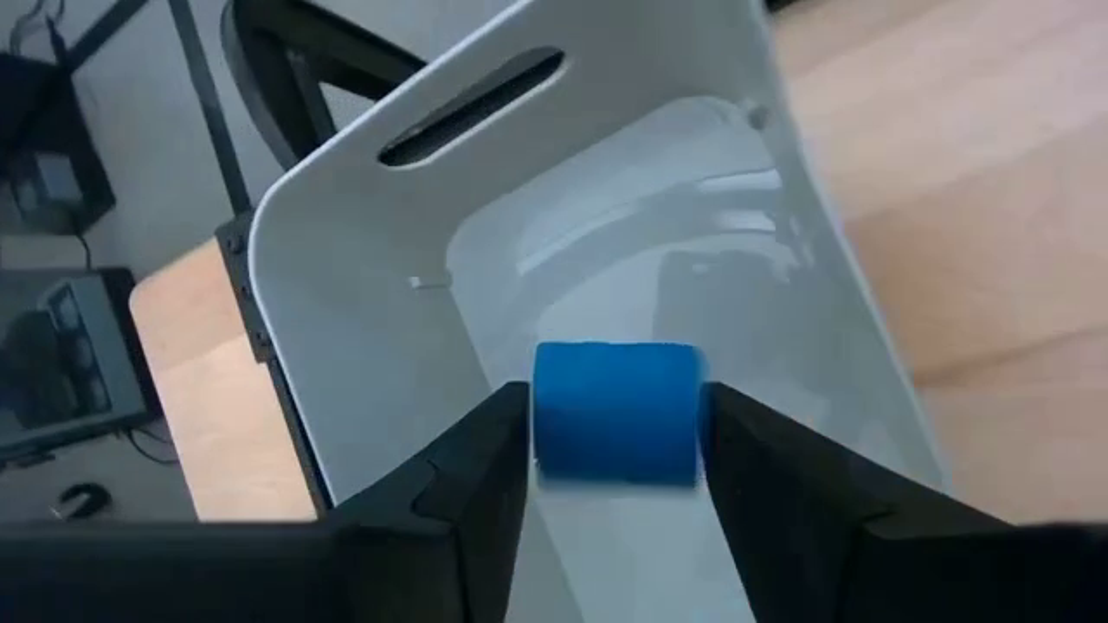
Would the blue block go between two walls 1.2cm apart?
no

